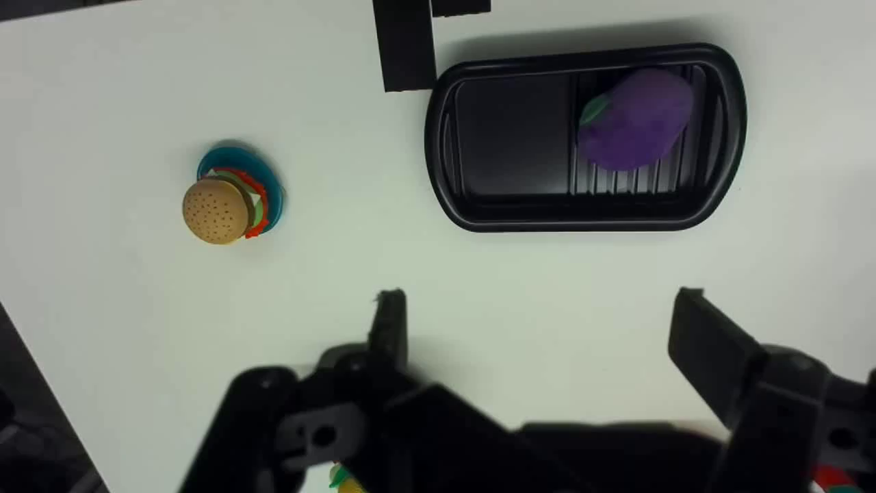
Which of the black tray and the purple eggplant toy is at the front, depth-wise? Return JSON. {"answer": "purple eggplant toy"}
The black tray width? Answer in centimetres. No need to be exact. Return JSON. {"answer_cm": 15}
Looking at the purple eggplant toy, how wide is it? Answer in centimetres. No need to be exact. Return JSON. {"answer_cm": 6}
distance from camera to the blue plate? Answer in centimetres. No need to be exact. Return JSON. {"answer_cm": 52}
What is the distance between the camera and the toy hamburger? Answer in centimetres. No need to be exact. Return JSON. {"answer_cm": 49}
